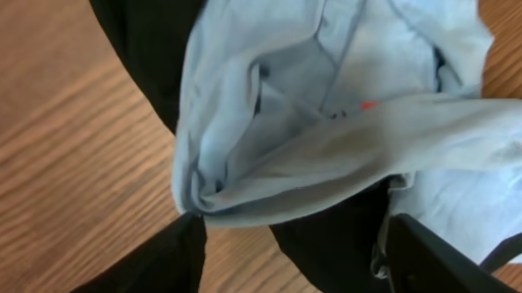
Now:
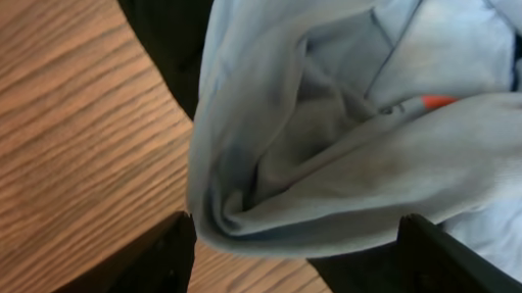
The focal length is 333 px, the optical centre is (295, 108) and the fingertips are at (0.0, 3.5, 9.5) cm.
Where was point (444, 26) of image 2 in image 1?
[376, 47]
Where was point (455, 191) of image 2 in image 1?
[372, 165]
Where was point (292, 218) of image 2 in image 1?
[253, 195]
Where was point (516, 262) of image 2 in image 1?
[447, 230]
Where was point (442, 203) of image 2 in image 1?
[364, 175]
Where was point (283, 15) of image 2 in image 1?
[241, 47]
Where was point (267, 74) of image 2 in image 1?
[228, 91]
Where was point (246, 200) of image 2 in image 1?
[219, 187]
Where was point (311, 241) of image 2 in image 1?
[267, 211]
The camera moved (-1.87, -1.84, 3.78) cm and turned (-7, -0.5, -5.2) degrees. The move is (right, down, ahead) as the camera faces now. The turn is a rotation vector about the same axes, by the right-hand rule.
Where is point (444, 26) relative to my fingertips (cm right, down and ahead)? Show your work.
Same point in image 1: (376, 47)
Lens distortion: small
Corrected for the turn = (376, 47) rotated by (7, 0.5, 5.2) degrees = (389, 12)
Shift in x = 389 - 444 = -55 px
Pixels from centre = 389 - 295 = 94 px
Depth = (focal length * move right - pixels from centre * move ahead) / shift = (333 * (-1.87) - 94 * 3.78) / (-55) = (-622.71 - 355.32) / (-55) = -978.03 / (-55) = 17.8 cm
Right of the camera ~ 8.1 cm
Down from the camera ~ -4.5 cm
Offset = (right, down, depth) - fingertips = (8.1, -4.5, 17.8) - (0.0, 3.5, 9.5) = (8.1, -8.0, 8.3) cm
If I closed now, would that point be between the fingertips? no
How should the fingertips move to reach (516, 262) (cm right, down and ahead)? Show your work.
Same point in image 1: (447, 230)
Lens distortion: small
Corrected for the turn = (447, 230) rotated by (7, 0.5, 5.2) degrees = (435, 199)
Shift in x = 435 - 516 = -81 px
Pixels from centre = 435 - 295 = 140 px
Depth = (focal length * move right - pixels from centre * move ahead) / shift = (333 * (-1.87) - 140 * 3.78) / (-81) = (-622.71 - 529.2) / (-81) = -1151.91 / (-81) = 14.2 cm
Right of the camera ~ 9.6 cm
Down from the camera ~ 6.7 cm
Offset = (right, down, depth) - fingertips = (9.6, 6.7, 14.2) - (0.0, 3.5, 9.5) = (9.6, 3.2, 4.7) cm
If I closed now, would that point be between the fingertips? no
